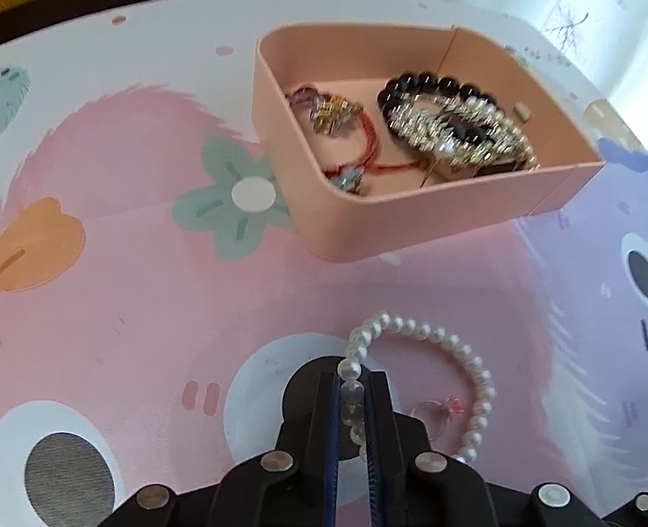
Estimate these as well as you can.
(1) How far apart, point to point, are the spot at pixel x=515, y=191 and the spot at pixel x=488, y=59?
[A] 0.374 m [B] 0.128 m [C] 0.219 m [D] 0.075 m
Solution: [B]
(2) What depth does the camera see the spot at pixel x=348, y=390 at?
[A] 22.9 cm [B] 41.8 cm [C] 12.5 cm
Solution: [C]
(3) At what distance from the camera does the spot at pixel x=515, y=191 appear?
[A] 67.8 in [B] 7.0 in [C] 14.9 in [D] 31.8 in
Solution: [B]
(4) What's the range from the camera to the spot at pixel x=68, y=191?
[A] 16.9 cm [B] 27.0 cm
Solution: [A]
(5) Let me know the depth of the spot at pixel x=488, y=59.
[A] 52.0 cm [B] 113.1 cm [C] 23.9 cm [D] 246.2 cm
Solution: [C]
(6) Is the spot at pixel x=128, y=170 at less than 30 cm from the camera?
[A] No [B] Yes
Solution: [B]
